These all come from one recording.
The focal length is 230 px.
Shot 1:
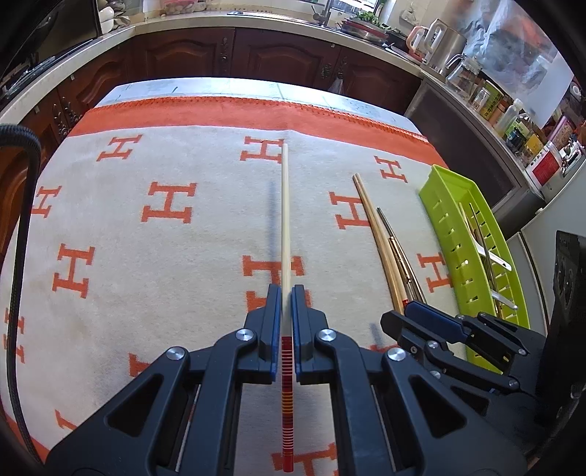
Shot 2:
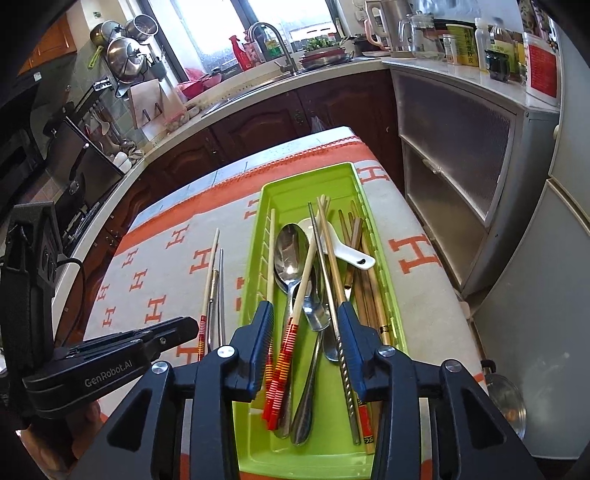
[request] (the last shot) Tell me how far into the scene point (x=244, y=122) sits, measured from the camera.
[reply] Its depth is about 76.3 cm.
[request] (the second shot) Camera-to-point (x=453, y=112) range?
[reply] About 40.4 cm.
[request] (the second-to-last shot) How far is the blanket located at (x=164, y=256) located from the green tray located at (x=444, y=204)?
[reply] Somewhere around 29.1 cm.
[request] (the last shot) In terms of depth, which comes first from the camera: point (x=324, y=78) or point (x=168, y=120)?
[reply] Looks like point (x=324, y=78).
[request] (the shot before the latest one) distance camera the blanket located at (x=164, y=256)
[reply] Its depth is about 15.2 cm.
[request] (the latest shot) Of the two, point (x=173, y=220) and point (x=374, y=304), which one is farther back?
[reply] Point (x=173, y=220) is the farther one.
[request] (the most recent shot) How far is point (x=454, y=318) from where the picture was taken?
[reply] I'd say 15.7 cm.
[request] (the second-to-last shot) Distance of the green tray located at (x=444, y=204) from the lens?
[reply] The camera is 21.9 cm from the green tray located at (x=444, y=204).
